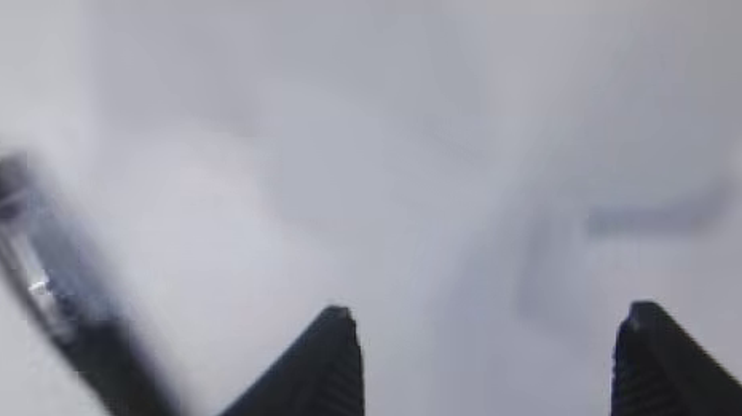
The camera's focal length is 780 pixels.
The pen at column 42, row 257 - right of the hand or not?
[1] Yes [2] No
2

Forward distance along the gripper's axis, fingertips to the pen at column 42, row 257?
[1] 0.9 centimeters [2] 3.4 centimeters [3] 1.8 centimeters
2

